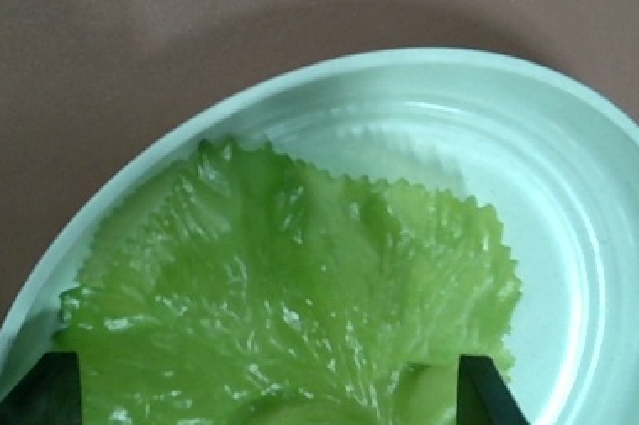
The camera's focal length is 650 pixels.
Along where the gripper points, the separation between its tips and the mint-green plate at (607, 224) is 2.4 cm.
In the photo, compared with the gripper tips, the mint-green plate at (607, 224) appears higher.
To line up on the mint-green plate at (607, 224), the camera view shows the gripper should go up.
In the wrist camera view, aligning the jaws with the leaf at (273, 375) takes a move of 0.2 cm to the right and 0.8 cm up.
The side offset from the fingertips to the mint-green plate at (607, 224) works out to 9.5 cm to the right.
